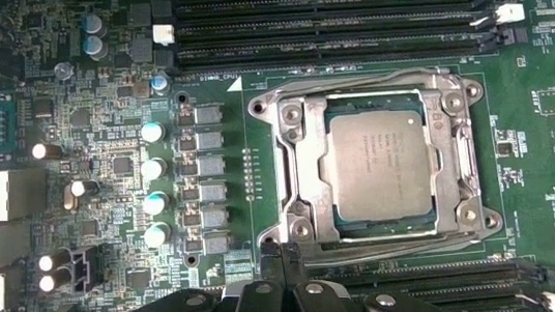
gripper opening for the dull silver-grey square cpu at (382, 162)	0.045 m
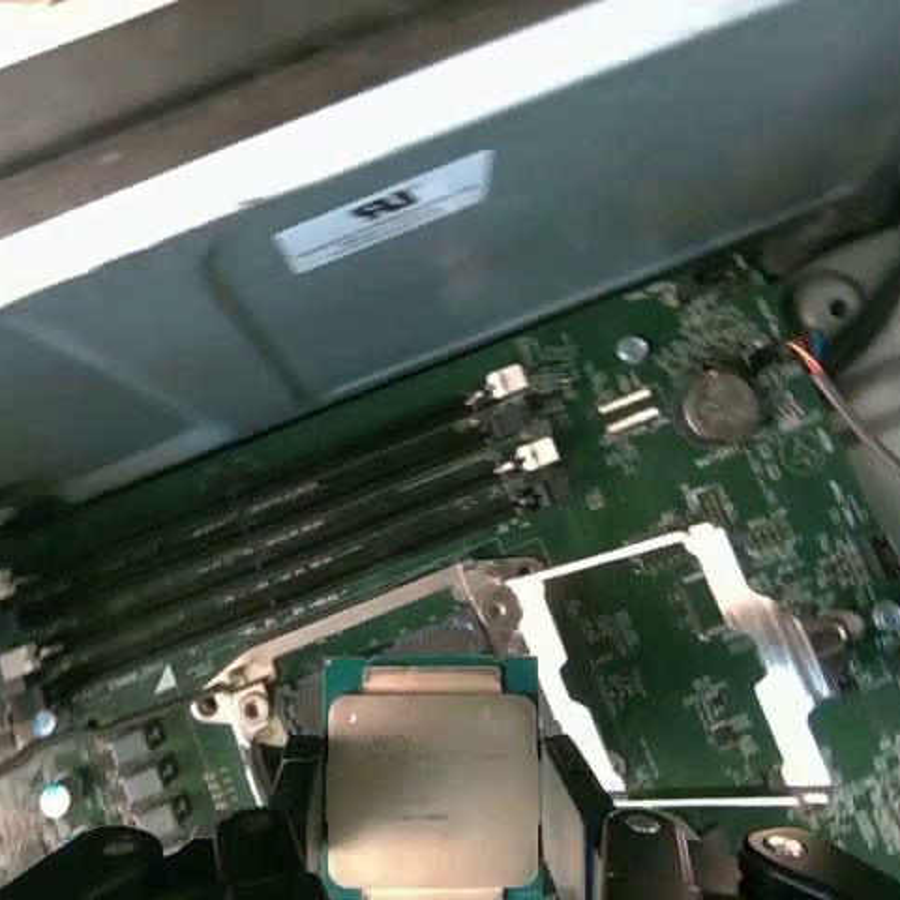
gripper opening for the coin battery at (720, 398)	0.023 m
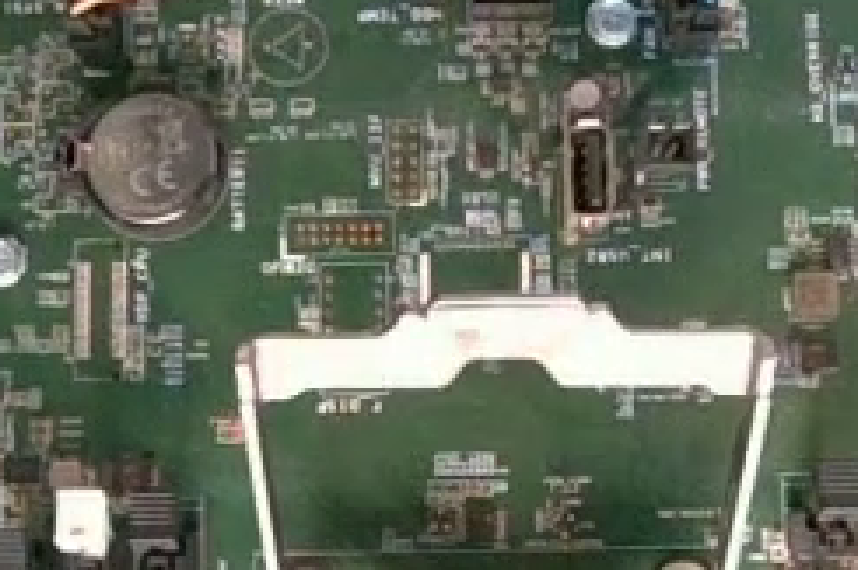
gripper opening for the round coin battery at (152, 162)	0.021 m
